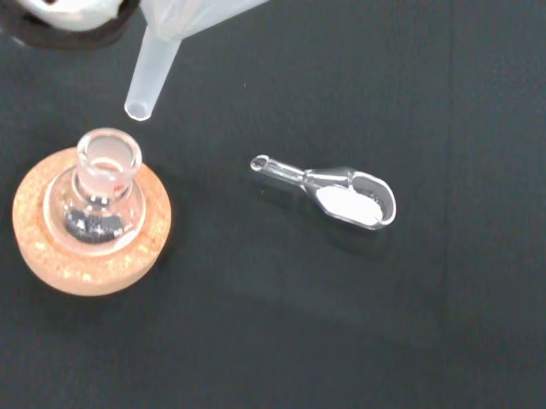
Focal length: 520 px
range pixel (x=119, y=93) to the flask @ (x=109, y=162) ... 123 millimeters.
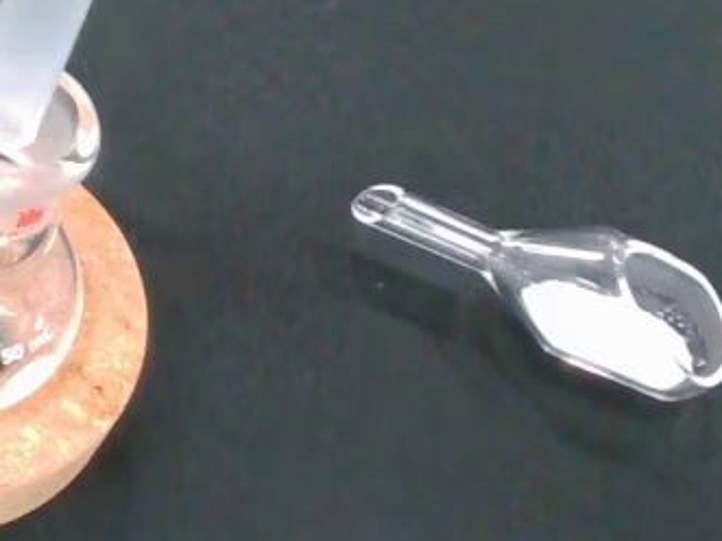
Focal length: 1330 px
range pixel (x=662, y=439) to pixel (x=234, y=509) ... 122 millimeters.
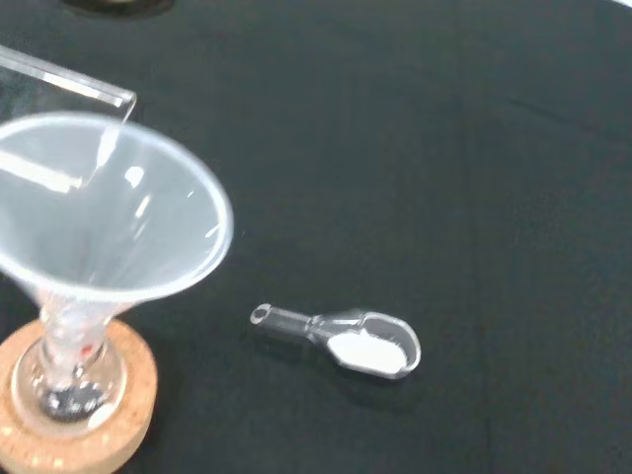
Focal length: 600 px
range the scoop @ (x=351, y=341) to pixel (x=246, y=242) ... 99 millimeters.
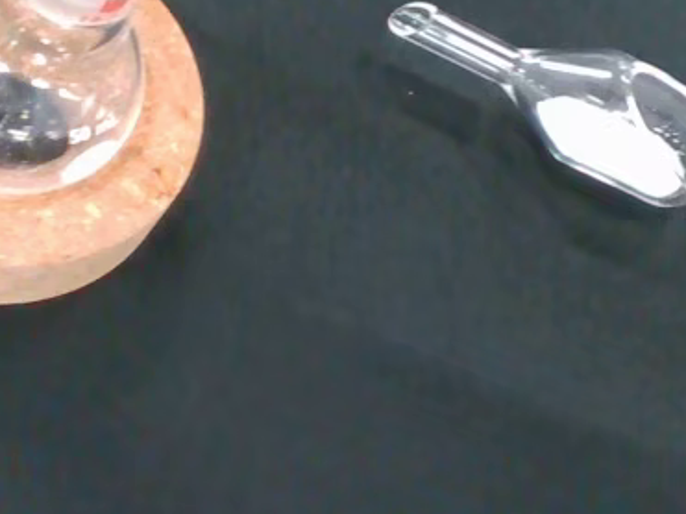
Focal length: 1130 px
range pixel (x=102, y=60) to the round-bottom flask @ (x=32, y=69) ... 13 millimeters.
